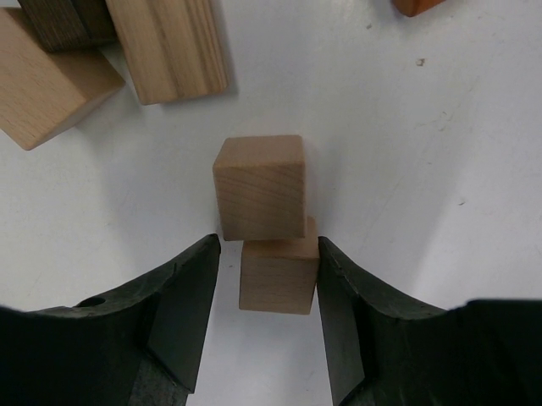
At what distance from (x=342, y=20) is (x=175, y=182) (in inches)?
3.54

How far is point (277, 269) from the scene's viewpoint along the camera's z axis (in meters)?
0.127

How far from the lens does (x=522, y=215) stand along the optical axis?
0.484 ft

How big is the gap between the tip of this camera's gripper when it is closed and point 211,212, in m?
0.028

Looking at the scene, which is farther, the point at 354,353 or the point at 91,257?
the point at 91,257

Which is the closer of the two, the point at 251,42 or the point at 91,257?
the point at 251,42

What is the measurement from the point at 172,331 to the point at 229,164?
53 millimetres

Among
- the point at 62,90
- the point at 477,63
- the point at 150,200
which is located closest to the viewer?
the point at 62,90

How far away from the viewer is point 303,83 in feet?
0.401

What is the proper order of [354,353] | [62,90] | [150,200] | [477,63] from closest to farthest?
1. [354,353]
2. [62,90]
3. [477,63]
4. [150,200]

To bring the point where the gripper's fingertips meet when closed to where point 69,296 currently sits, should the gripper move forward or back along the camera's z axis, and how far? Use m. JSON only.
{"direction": "forward", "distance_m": 0.026}

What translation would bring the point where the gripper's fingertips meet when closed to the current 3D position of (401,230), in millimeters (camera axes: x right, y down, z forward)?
(62, -5, 3)

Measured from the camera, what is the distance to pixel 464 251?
0.157m

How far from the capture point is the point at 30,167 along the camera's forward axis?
5.51 inches

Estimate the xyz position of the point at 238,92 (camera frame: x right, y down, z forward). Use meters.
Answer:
(-0.015, -0.041, 0.124)

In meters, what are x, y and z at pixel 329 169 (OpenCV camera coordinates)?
(0.022, -0.013, 0.139)

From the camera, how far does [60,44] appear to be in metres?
0.092

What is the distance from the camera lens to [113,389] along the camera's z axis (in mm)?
63

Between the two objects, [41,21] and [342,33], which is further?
[342,33]

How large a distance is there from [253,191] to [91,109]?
0.221ft

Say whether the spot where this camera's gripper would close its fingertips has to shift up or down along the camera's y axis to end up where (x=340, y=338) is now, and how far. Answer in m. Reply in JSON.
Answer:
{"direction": "down", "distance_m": 0.017}

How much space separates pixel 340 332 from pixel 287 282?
4.5cm

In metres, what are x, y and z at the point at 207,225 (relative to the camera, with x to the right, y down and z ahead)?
(-0.032, 0.011, 0.153)

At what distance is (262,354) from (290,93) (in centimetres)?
15.0

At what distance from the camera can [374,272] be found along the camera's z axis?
16.5 cm

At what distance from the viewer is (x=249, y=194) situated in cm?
11.2

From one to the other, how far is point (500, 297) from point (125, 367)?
0.578 feet
